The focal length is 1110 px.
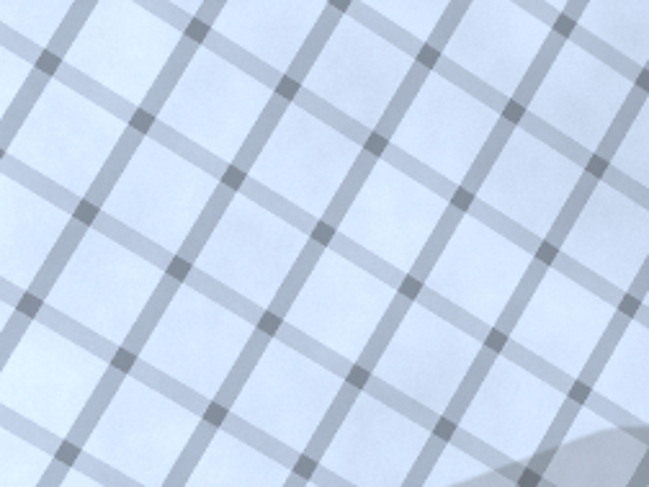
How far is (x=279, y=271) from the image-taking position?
0.32m

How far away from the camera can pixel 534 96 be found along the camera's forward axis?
13.14 inches

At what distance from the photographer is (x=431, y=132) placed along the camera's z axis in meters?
0.33

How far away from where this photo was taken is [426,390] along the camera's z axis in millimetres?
323

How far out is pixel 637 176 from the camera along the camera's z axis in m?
0.34

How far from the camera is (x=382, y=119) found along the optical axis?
1.066ft
